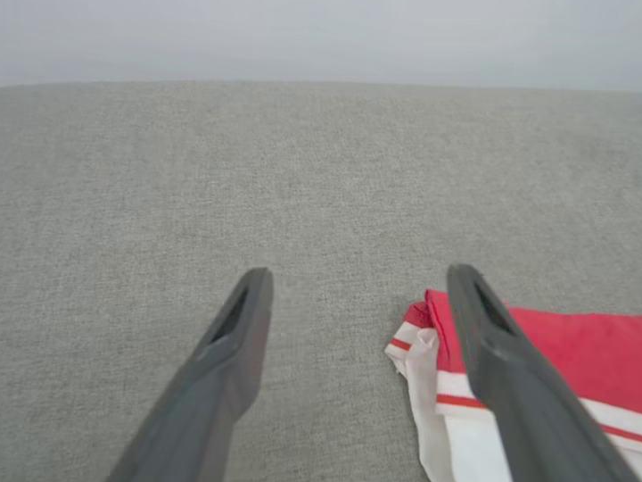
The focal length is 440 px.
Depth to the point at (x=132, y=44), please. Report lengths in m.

Close to 0.485 m.

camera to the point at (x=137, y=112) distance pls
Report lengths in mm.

The camera is 356 mm from the point at (x=137, y=112).

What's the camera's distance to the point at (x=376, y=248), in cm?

Approximately 26.7 cm.

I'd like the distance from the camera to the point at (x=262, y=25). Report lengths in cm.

Its depth is about 48.2 cm.

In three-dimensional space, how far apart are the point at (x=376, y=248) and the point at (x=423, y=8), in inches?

The distance is about 14.2 in.

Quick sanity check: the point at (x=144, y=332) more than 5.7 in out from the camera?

yes

